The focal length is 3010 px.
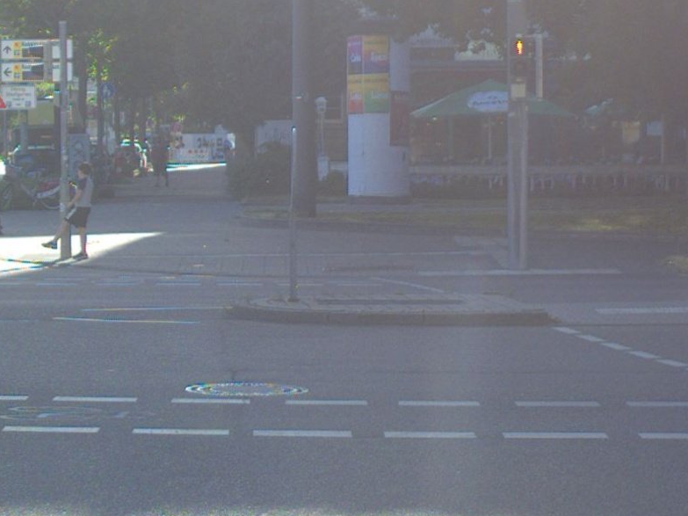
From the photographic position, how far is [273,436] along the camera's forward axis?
16.4m

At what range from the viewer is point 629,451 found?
15936mm

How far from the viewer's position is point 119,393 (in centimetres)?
1868

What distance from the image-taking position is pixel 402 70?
66.3 metres

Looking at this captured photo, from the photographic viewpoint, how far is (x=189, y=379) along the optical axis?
781 inches

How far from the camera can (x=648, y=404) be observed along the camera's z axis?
18432 mm

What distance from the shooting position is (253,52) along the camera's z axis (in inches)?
2862

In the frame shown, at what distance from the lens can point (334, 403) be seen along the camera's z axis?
18326mm

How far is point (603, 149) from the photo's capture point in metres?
77.6
